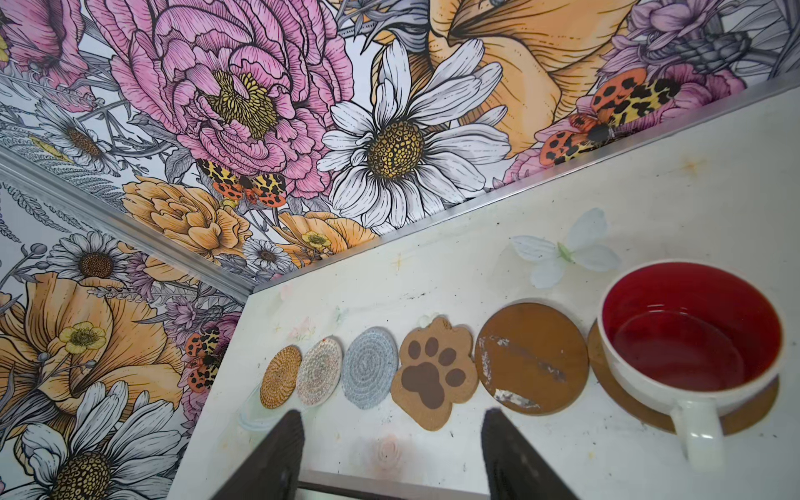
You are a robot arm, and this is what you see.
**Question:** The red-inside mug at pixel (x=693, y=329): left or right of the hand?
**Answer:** Right

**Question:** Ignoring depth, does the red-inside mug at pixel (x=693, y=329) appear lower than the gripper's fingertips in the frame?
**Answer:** No

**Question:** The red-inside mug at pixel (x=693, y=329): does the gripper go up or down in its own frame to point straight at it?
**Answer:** Down

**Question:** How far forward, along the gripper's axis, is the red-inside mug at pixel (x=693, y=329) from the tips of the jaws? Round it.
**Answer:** 5 in

